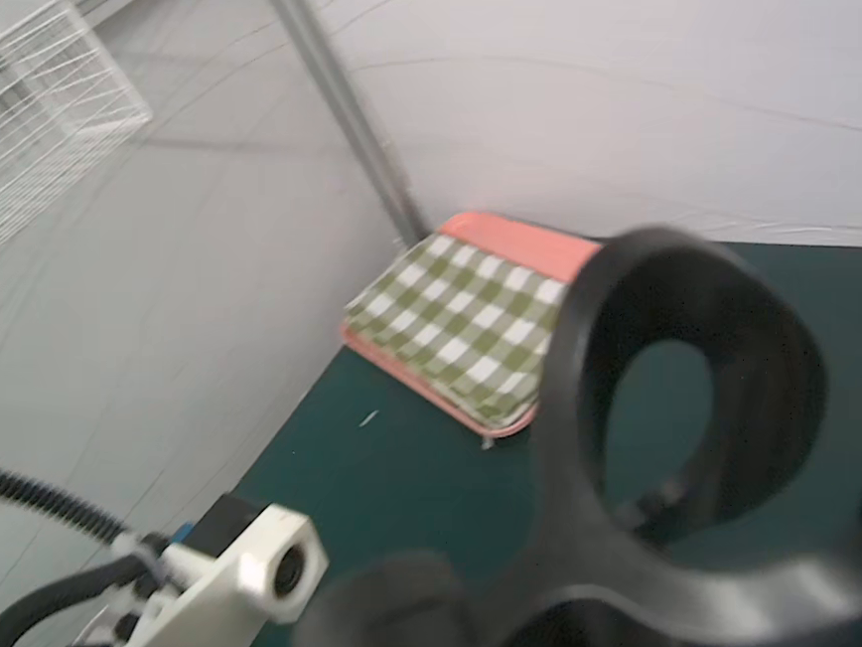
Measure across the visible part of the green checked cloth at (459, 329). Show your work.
Real span ~ 15.1 cm
Endpoints: (423, 379), (509, 261)
Span in pixels = sqrt((509 - 423)**2 + (379 - 261)**2) = 146 px
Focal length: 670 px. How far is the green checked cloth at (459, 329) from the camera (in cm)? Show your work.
Depth = focal length * real span / span in pixels = 670 * 15.1 / 146 = 69.3 cm
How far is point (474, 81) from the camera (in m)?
0.659
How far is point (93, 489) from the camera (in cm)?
63.3
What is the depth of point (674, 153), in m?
0.587
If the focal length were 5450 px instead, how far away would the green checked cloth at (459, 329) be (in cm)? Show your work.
Depth = focal length * real span / span in pixels = 5450 * 15.1 / 146 = 563.7 cm
